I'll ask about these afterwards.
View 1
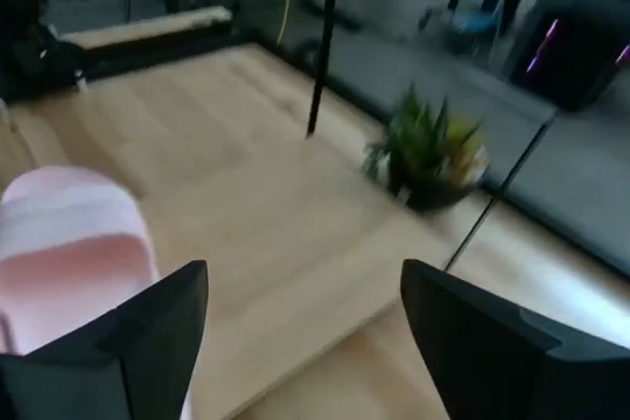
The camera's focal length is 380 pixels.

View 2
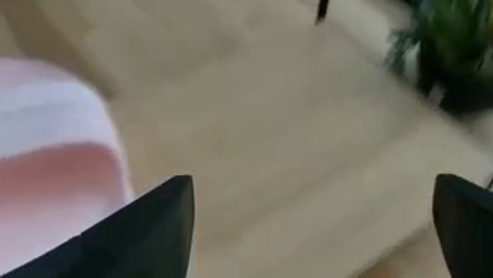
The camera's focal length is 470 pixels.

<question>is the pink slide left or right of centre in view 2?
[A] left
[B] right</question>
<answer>[A]</answer>
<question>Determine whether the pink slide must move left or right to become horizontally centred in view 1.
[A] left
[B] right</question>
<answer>[B]</answer>
